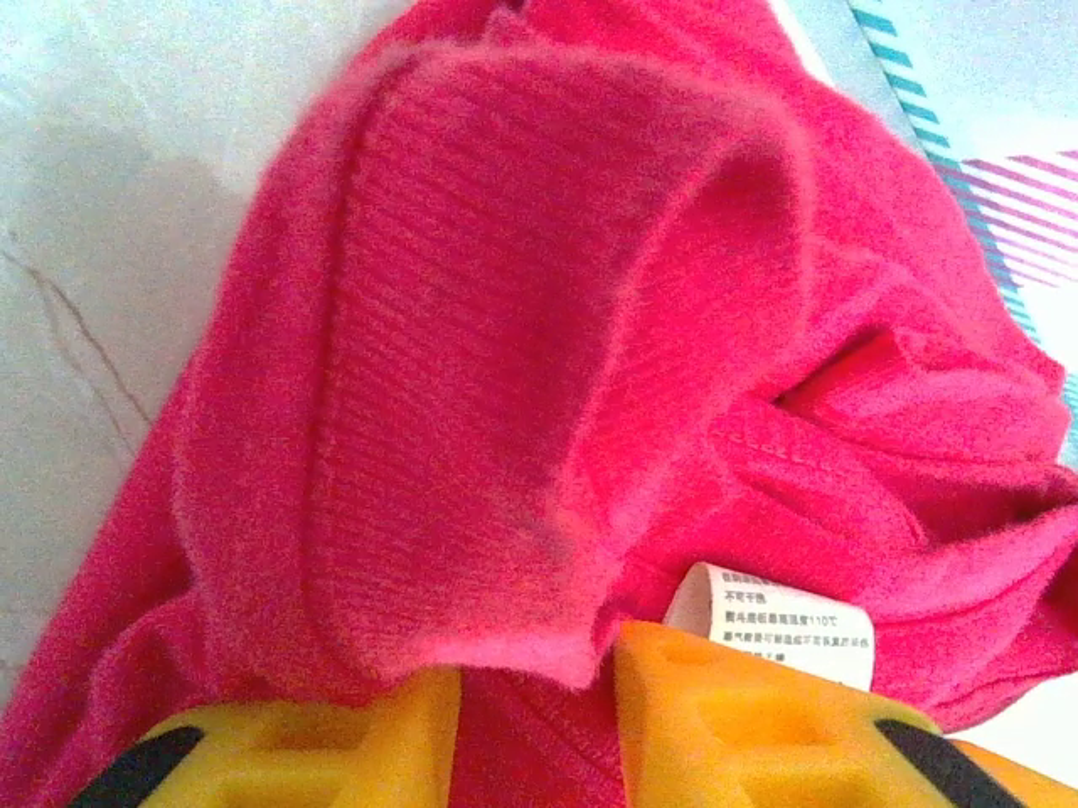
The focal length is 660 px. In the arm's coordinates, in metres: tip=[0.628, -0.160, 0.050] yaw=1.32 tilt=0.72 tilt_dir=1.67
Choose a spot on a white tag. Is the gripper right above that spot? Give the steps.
White tag: at (775, 615)
Where the gripper would land: (535, 656)
Offset right in the picture ≈ 0.037 m
Offset up in the picture ≈ -0.001 m
Picture right, in the arm's axes = (cos(yaw), sin(yaw)) = (cos(1.32), sin(1.32)) = (0.248, 0.969)
Picture up, in the arm's axes = (-sin(yaw), cos(yaw)) = (-0.969, 0.248)
Move = offset right * picture right + offset up * picture up = 0.037 * (0.248, 0.969) + (-0.001) * (-0.969, 0.248) = (0.010, 0.036) m
Target = tip + move = (0.628, -0.160) + (0.010, 0.036) = (0.638, -0.124) m
Distance to move = sqrt(0.010^2 + 0.036^2) = 0.037 m
Lined up (within 0.02 m)? 0.037 >= 0.02, so no
